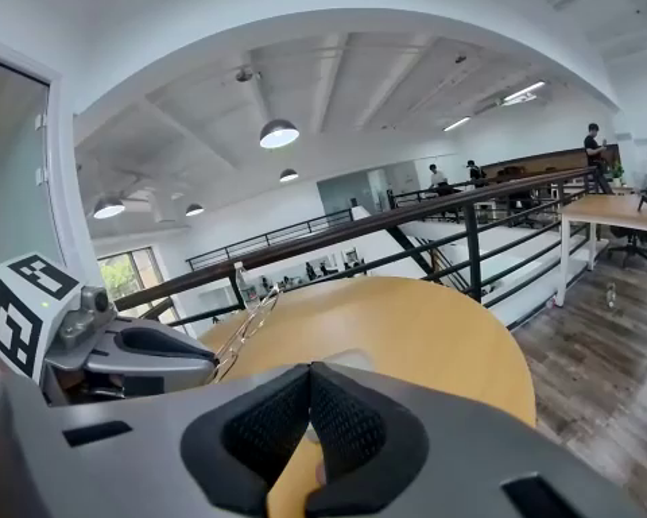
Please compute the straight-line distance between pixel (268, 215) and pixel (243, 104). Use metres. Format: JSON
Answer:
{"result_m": 3.22}
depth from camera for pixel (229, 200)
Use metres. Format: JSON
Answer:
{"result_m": 5.66}
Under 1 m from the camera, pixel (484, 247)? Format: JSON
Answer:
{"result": false}
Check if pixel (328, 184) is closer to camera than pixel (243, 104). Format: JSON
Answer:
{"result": false}
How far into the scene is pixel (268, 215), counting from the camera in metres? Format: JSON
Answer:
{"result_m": 5.94}
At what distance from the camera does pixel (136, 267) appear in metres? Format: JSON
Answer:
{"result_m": 4.51}
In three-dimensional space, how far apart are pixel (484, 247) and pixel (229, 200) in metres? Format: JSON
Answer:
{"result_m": 6.40}
